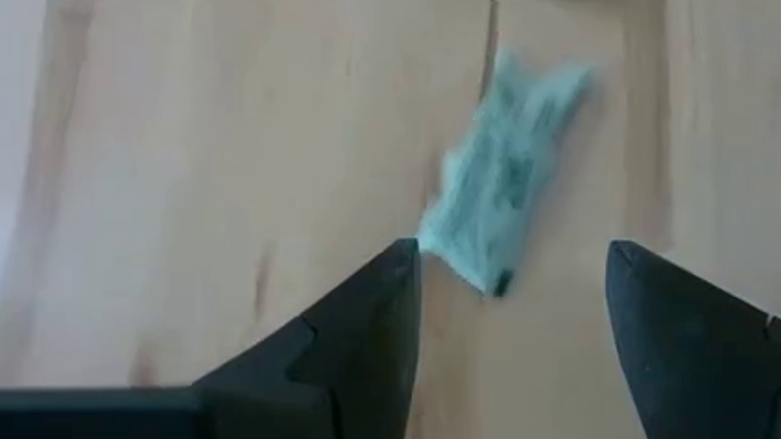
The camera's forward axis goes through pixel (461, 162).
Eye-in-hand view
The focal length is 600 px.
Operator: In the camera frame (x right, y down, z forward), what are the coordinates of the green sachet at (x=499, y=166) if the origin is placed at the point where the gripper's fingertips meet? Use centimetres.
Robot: (-0.1, -1.8, 2.8)
